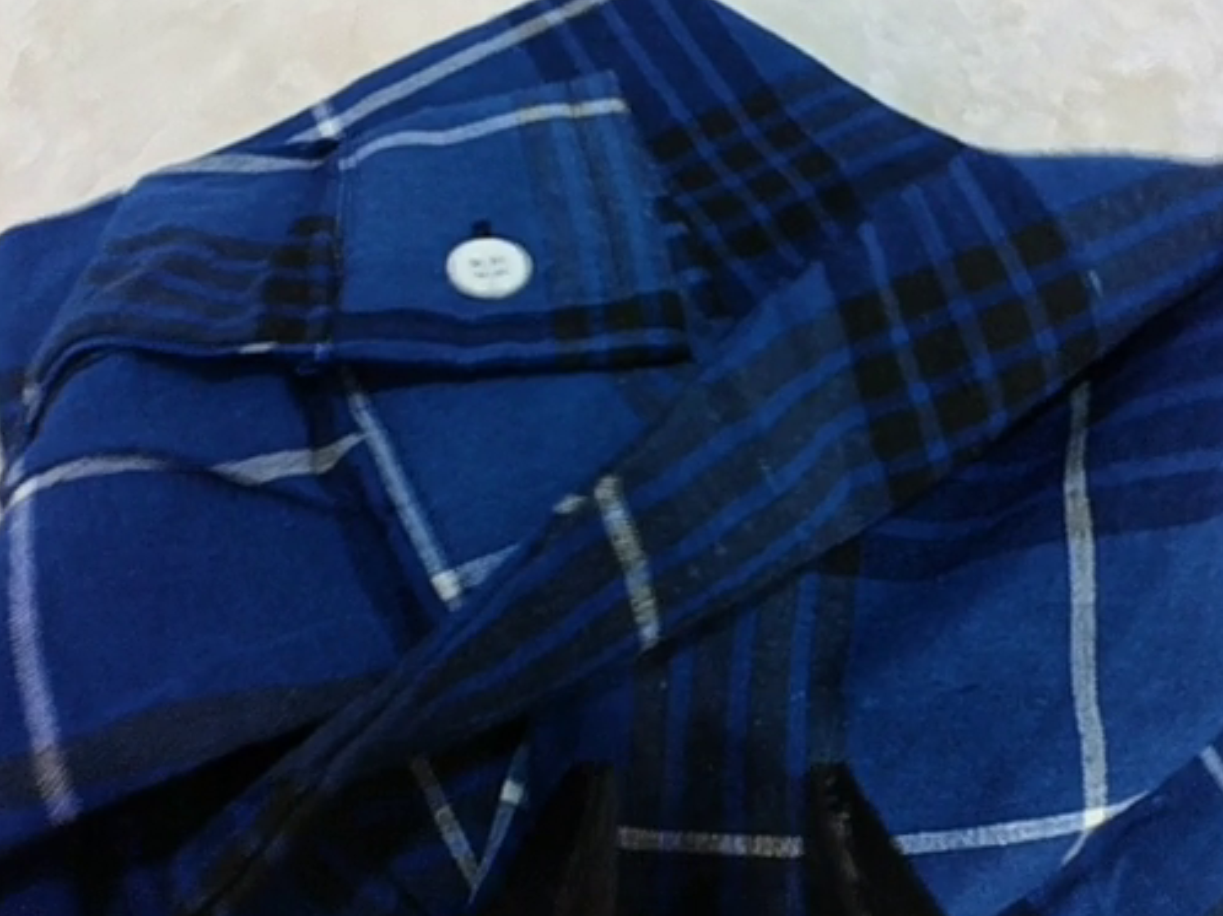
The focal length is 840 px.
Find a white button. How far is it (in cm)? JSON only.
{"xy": [485, 266], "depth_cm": 12.6}
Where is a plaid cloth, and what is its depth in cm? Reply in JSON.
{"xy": [1037, 494], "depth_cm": 11.5}
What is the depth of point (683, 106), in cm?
15.7
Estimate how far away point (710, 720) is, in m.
0.106
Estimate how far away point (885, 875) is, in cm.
6.6
